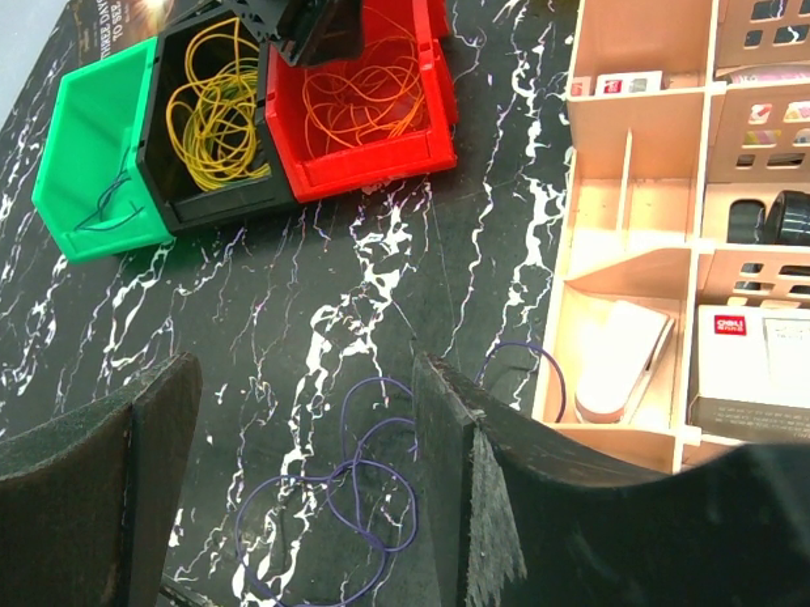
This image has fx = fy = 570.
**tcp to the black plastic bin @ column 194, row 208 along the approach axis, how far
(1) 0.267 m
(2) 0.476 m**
1

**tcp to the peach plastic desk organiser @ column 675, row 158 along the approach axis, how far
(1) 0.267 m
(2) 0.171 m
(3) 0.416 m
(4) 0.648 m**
2

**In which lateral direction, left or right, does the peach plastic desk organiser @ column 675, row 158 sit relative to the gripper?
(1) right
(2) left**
1

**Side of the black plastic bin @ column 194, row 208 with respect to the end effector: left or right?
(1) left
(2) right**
1

